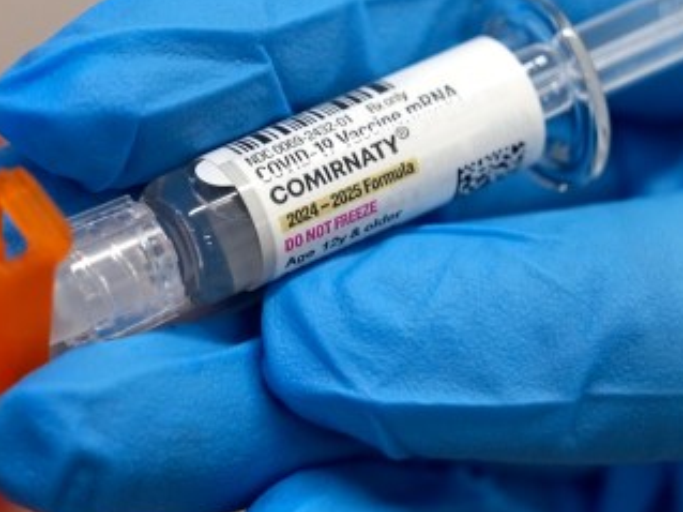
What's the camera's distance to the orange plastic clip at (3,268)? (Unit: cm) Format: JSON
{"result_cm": 17.2}
